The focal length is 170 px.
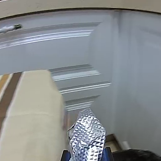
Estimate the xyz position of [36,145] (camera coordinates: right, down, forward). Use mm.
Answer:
(-59, 83, 202)

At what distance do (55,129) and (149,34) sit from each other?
15.98 inches

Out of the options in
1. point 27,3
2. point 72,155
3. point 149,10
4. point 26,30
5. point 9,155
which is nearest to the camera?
point 72,155

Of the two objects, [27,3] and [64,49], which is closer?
[27,3]

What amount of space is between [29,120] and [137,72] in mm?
442

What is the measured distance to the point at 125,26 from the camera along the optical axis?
1.987 feet

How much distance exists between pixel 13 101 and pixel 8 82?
0.11 m

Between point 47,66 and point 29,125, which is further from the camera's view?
point 47,66

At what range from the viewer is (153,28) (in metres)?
0.45

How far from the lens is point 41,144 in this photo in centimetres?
20.6

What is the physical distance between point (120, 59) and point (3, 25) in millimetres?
466

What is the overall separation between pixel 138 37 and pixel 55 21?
0.29 meters

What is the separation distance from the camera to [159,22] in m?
0.42

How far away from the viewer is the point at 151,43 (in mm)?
478

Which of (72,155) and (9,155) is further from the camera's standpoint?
(9,155)

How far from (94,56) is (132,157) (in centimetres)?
40.1

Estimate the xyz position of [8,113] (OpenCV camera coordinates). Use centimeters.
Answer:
(-12.6, 5.4, 27.1)

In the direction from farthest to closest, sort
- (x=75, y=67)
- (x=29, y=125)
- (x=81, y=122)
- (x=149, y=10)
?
1. (x=75, y=67)
2. (x=149, y=10)
3. (x=29, y=125)
4. (x=81, y=122)

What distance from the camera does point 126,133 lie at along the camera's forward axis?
0.72 metres

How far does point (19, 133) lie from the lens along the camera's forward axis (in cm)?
22.5

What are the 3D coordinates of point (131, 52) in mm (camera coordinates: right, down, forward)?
(187, -107, 598)

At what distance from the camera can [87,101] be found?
744mm

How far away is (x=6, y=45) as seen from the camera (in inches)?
21.63
